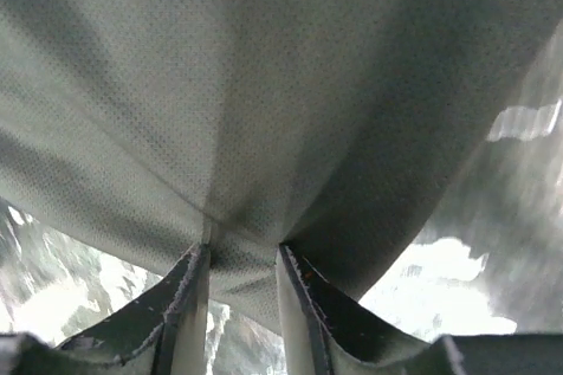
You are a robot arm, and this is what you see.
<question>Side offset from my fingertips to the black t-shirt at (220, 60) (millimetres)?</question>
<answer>left: 5</answer>
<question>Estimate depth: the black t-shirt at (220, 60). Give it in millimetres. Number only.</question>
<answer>109</answer>
